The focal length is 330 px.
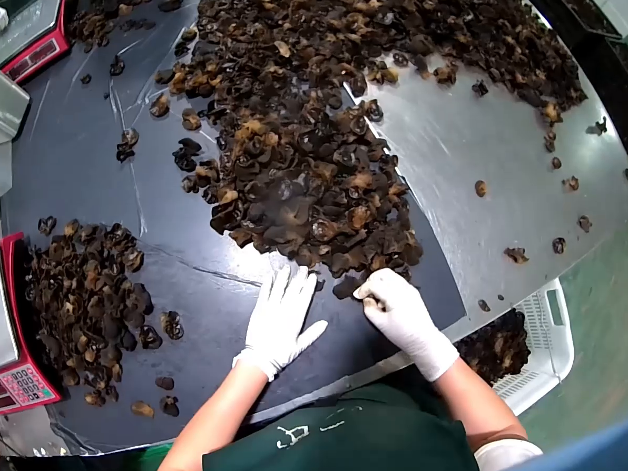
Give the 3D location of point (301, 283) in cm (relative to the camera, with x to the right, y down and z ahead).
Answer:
(-1.7, 6.8, 45.5)

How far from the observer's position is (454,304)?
479 millimetres

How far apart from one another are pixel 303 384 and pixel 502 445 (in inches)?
11.68

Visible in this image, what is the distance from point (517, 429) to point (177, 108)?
0.720 m

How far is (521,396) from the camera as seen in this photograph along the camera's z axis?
70.2 cm

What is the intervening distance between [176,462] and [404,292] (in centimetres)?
35.9

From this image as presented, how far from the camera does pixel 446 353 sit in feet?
1.201

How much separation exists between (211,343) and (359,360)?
22.2cm

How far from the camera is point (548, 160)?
559 millimetres

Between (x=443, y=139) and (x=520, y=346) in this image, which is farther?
(x=520, y=346)

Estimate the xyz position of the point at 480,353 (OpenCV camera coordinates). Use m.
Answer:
(0.517, 0.355, 0.855)

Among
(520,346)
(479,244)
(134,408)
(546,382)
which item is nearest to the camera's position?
(134,408)

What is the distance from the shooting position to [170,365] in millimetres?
435

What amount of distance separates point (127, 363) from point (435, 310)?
0.502m

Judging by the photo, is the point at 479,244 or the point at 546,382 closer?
the point at 479,244

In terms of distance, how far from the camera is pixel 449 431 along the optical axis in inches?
9.43

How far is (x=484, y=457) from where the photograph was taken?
242 mm

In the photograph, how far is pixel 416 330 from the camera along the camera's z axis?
0.377 m

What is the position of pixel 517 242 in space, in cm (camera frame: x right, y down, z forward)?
(37.1, 0.9, 50.5)

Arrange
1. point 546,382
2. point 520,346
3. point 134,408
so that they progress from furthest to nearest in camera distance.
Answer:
1. point 520,346
2. point 546,382
3. point 134,408

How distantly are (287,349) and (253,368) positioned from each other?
5.5 centimetres

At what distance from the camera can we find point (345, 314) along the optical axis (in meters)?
0.464
